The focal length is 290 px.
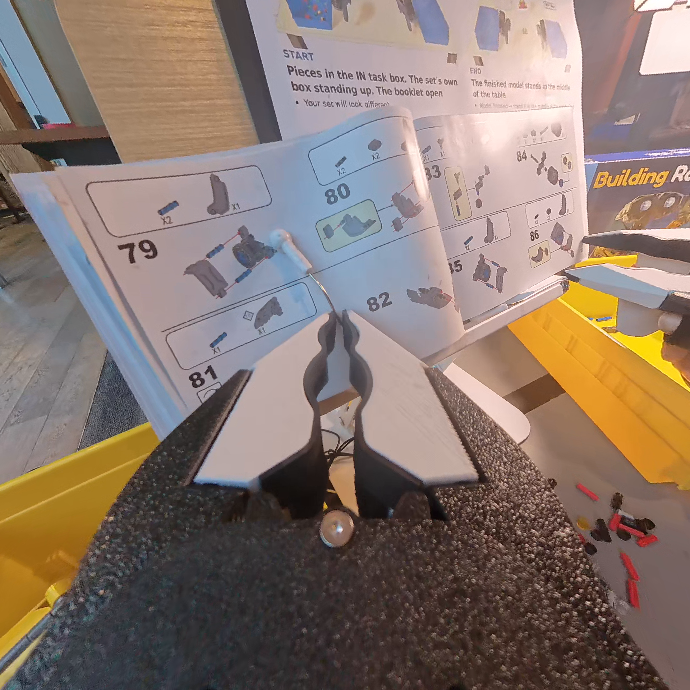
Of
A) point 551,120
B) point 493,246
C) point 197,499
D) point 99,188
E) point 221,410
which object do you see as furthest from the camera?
point 551,120

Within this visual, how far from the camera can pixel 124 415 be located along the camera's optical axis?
1289 mm

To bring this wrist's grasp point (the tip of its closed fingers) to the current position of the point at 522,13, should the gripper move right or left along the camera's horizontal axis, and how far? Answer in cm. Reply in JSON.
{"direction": "right", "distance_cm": 13.6}

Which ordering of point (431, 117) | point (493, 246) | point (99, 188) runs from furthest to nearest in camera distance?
1. point (493, 246)
2. point (431, 117)
3. point (99, 188)

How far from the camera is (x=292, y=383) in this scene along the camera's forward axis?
0.297ft

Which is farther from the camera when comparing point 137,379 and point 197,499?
point 137,379

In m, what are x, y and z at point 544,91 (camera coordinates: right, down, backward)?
(0.164, -0.208, -0.238)

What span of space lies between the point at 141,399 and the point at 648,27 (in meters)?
0.66

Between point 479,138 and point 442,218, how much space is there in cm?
7.1

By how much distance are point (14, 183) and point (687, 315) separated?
1.166 feet

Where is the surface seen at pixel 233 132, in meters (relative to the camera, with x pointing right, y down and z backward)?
(-0.052, -0.098, -0.134)

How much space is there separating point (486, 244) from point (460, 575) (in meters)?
0.21

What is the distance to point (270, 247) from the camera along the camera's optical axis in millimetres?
133

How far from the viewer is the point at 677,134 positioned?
1.254 ft

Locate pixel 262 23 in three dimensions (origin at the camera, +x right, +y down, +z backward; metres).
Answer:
(-0.038, -0.147, -0.133)

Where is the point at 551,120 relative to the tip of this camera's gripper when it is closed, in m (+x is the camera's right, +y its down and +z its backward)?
(0.173, -0.173, -0.090)

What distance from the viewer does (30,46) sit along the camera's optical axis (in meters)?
2.09

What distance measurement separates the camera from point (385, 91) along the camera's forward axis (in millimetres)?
165

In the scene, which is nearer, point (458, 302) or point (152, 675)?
point (152, 675)

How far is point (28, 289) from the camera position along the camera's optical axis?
2.54 metres

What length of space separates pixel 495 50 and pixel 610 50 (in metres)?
0.31

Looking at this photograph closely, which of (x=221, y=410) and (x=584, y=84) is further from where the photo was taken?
(x=584, y=84)

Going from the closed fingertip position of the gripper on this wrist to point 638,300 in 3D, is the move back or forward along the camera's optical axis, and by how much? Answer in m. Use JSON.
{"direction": "forward", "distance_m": 0.059}

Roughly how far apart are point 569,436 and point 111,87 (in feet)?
1.43

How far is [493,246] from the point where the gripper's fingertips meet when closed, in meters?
0.13

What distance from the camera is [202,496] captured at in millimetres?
61

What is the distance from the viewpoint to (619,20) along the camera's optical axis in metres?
0.35
